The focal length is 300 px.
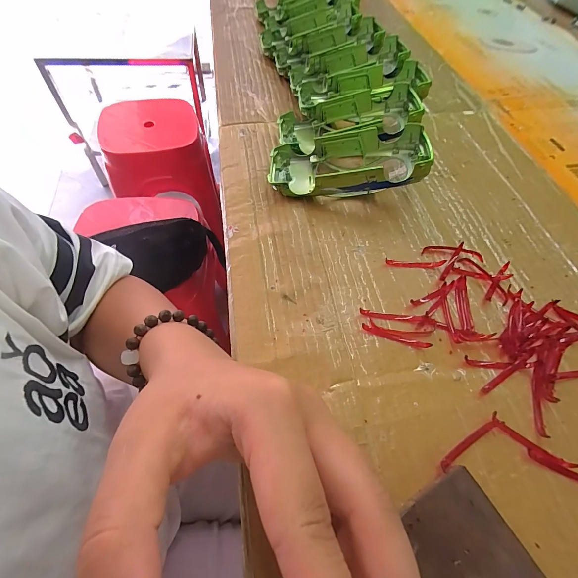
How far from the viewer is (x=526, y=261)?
0.241 m

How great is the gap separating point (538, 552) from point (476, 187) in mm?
265

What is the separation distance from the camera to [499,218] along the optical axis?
0.263 meters

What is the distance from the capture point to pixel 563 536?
14.9 centimetres

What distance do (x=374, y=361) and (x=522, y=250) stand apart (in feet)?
0.537

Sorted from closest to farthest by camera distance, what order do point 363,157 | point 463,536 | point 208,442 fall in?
point 208,442 → point 463,536 → point 363,157

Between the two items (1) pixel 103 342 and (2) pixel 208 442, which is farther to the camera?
(1) pixel 103 342

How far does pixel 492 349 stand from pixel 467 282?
0.164 feet

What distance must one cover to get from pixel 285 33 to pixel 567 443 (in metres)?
0.512

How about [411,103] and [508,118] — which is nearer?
[411,103]

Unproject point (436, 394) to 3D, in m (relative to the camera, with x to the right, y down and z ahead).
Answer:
(0.089, 0.064, 0.185)

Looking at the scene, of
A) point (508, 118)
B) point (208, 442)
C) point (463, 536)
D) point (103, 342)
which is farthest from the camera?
point (508, 118)

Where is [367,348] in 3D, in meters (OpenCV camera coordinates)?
(0.051, 0.038, 0.198)

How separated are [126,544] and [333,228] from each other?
0.220 metres

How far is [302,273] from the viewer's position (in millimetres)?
224

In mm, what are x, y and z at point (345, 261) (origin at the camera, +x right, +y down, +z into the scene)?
(43, -21, 234)

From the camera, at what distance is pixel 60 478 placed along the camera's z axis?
0.161 metres

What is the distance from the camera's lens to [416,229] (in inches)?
9.97

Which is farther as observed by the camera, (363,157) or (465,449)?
(363,157)

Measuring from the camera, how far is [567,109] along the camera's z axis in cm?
35.9

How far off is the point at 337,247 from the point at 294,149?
4.23 inches

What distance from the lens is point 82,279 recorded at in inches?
9.78

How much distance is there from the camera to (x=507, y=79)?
39.0 cm
